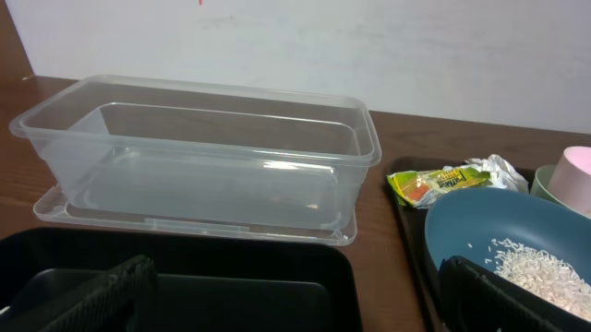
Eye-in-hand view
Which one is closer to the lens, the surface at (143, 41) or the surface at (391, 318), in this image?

the surface at (391, 318)

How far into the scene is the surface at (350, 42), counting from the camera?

roughly 54.4 cm

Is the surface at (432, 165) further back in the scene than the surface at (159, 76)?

no

